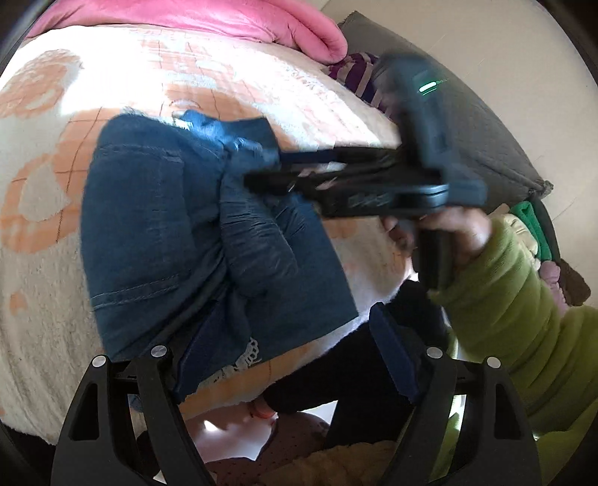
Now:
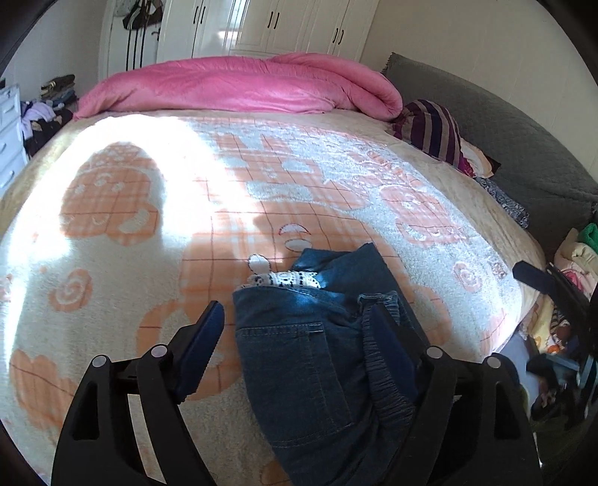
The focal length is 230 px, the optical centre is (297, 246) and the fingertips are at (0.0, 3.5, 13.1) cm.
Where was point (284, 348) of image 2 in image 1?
[131, 169]
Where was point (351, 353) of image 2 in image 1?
[208, 194]
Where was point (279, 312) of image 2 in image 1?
[140, 137]
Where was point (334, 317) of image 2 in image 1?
[197, 154]
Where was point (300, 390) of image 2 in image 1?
[137, 218]
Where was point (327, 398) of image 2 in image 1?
[167, 230]
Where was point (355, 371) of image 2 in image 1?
[206, 208]
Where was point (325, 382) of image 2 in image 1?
[168, 212]
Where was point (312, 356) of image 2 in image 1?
[160, 183]
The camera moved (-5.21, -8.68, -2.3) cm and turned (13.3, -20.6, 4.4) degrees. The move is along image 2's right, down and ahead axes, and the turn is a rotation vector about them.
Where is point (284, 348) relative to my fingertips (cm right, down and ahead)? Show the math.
Match in image 1: (131, 169)
Lens distortion: too large to triangulate
Estimated depth ≈ 16.7 cm
Right of the camera ≈ -1.0 cm
Down from the camera ≈ 8.0 cm
From the fingertips = (right, down, depth) − fingertips = (-1.0, 8.0, 16.7) − (0.0, 3.5, 13.1) = (-1.0, 4.5, 3.6) cm
Is that point where the fingertips would close? no
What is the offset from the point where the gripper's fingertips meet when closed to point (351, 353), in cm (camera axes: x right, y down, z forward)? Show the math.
Match in image 1: (208, 194)
Lens distortion: too large to triangulate
Estimated depth ≈ 17.0 cm
Right of the camera ≈ 4.5 cm
Down from the camera ≈ 8.7 cm
From the fingertips = (right, down, depth) − fingertips = (4.5, 8.7, 17.0) − (0.0, 3.5, 13.1) = (4.5, 5.2, 3.9) cm
Is that point where the fingertips would close? no
